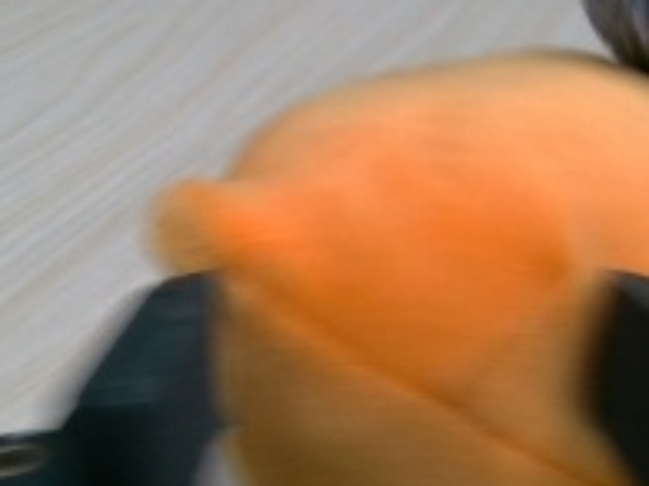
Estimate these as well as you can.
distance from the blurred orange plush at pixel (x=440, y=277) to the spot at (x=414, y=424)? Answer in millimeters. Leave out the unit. 19
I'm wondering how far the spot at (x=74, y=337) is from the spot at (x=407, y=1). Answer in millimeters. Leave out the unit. 248
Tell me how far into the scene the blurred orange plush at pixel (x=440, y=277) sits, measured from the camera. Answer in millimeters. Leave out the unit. 94
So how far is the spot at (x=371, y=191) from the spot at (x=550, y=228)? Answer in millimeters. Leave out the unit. 24
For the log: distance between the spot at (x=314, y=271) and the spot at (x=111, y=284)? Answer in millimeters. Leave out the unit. 138
